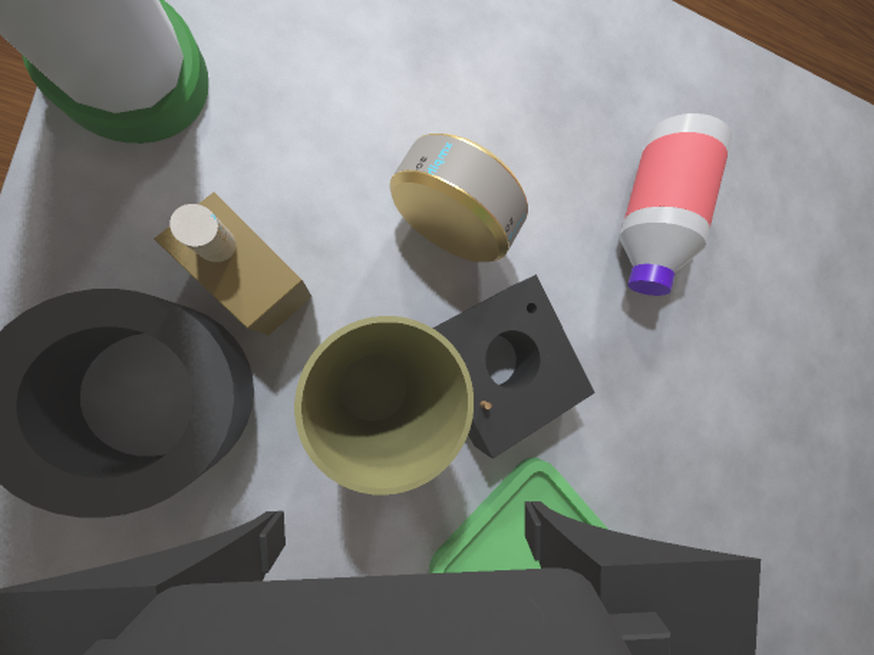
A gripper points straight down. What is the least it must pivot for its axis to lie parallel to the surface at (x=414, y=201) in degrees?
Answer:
0
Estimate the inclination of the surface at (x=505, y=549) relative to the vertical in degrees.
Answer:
90
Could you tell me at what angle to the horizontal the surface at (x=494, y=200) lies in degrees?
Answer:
20
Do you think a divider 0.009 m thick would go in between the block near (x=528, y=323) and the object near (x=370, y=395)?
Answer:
Yep.
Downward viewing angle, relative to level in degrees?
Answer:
77
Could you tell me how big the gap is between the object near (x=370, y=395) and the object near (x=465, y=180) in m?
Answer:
0.076
